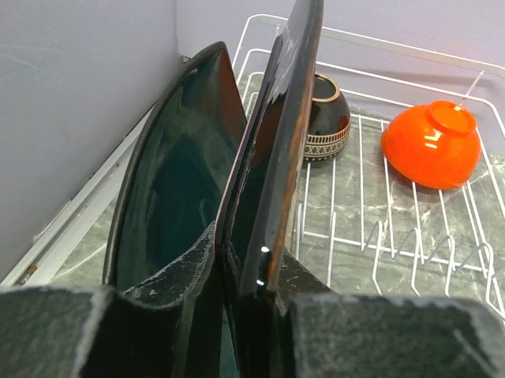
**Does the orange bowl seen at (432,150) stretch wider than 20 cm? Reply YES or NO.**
NO

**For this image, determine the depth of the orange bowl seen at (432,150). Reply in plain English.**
The distance between the lens and the orange bowl seen at (432,150) is 35.8 cm.

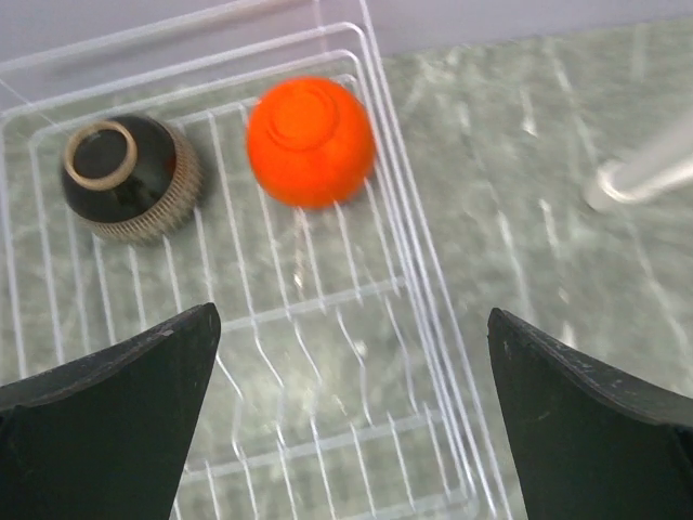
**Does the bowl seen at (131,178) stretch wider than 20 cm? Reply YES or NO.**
NO

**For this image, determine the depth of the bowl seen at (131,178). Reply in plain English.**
The distance between the lens and the bowl seen at (131,178) is 35.5 cm.

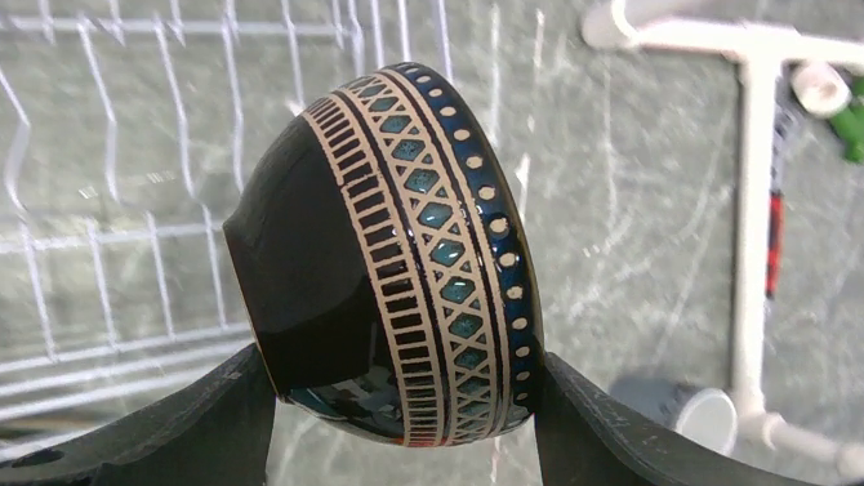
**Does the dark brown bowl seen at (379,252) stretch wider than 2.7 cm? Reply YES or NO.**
YES

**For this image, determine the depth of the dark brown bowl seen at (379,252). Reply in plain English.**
The distance between the lens and the dark brown bowl seen at (379,252) is 11.4 cm.

